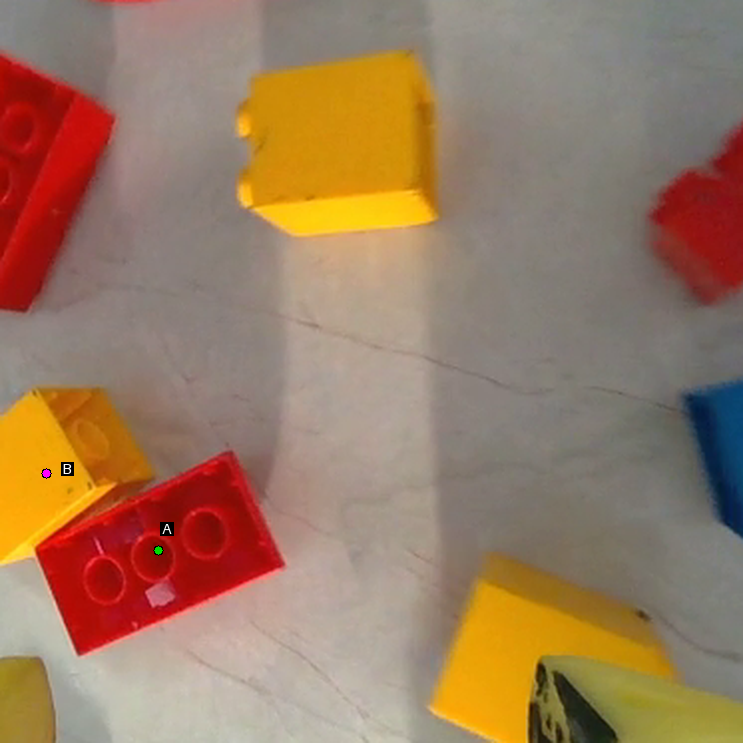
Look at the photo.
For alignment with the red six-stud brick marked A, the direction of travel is left.
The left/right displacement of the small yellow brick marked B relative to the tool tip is 2.4 inches left.
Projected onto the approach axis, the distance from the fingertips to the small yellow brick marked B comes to 4.1 inches.
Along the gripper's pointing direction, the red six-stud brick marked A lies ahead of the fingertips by 3.8 inches.
